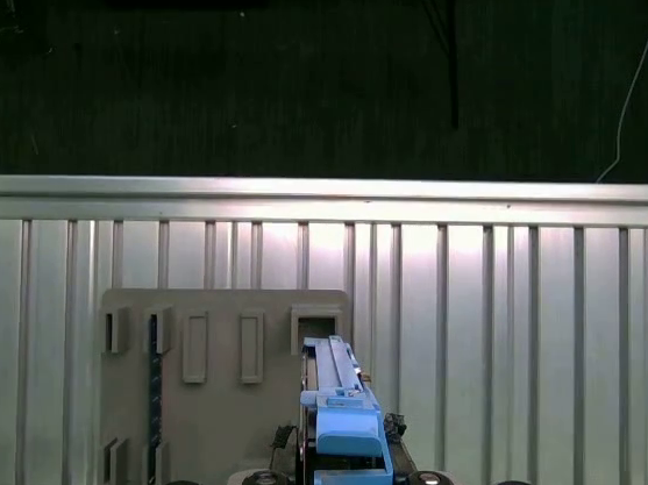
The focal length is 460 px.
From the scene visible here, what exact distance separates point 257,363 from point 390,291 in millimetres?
126

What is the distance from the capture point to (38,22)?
3.967 feet

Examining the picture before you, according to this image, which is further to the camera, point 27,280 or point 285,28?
point 285,28

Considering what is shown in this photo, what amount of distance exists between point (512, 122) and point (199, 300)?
1108 mm

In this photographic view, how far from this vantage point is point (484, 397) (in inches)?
15.45

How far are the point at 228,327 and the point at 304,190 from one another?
0.131m

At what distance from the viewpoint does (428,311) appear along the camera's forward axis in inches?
15.53

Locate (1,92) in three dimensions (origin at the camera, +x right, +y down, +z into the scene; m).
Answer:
(-0.862, -0.402, 1.201)

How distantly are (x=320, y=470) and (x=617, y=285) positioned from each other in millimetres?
380

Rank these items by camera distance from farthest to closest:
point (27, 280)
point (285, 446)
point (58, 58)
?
point (58, 58)
point (27, 280)
point (285, 446)

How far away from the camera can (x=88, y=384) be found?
37.9 centimetres

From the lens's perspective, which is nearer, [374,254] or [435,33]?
[374,254]

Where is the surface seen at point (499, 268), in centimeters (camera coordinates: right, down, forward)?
(15.1, 2.2, 39.8)

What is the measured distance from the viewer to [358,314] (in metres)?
0.391

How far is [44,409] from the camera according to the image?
14.83 inches

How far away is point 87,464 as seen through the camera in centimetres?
37.6

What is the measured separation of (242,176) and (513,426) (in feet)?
3.147

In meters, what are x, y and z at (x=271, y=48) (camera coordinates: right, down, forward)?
(-0.139, -0.514, 1.222)

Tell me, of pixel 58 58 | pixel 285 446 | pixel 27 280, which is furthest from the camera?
pixel 58 58

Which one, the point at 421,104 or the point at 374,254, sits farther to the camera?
the point at 421,104

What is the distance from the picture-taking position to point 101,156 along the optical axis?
1.200 meters

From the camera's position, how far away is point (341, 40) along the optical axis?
122.6cm

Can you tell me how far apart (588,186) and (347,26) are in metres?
0.992
